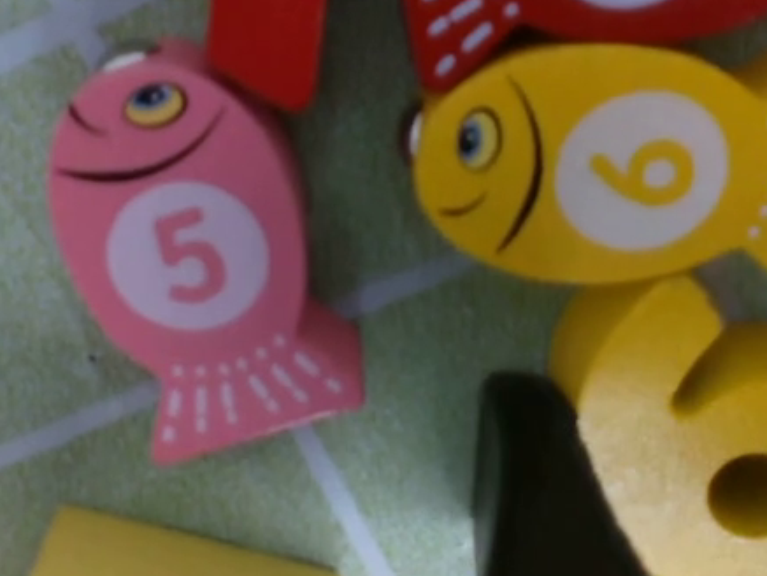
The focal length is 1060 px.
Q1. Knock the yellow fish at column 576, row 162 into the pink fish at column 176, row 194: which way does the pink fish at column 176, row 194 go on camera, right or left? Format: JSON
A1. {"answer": "left"}

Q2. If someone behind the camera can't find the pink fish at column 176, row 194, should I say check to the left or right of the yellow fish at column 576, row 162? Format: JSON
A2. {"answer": "left"}

